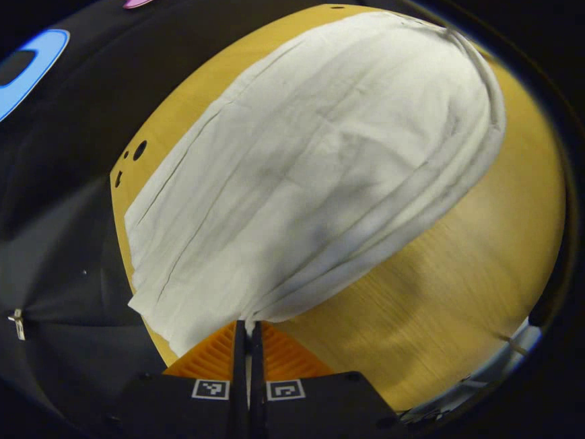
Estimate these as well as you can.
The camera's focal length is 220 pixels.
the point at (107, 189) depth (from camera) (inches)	17.1
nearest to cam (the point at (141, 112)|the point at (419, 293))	point at (419, 293)
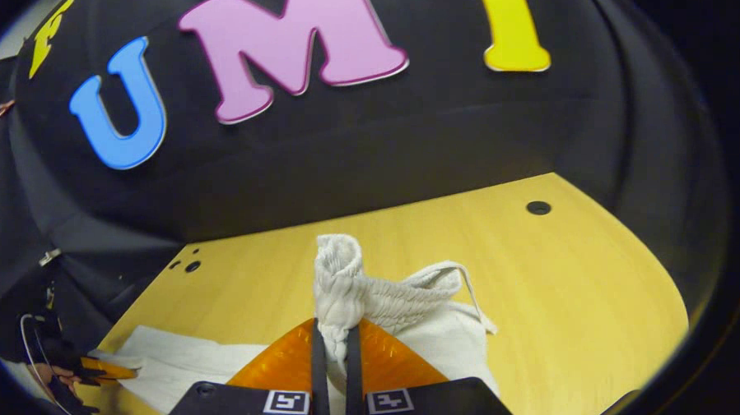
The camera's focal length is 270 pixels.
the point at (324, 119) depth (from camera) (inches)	17.9
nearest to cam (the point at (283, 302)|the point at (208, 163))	point at (283, 302)
